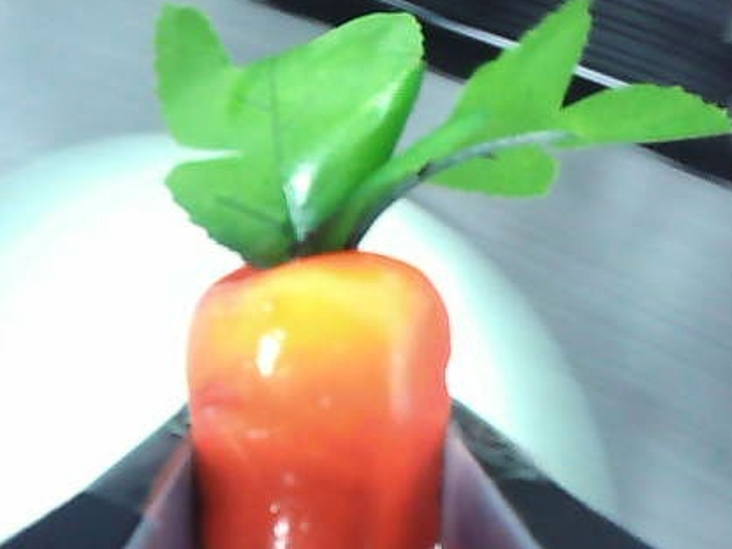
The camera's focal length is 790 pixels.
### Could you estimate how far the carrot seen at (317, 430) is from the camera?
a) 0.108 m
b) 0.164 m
a

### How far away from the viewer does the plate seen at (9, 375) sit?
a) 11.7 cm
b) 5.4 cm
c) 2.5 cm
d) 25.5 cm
d

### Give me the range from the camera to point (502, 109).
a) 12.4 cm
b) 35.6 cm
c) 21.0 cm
a

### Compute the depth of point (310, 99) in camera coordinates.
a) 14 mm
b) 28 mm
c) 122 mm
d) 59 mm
c

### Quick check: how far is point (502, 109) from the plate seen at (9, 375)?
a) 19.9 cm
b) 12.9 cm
a

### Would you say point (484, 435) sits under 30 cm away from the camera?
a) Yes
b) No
a

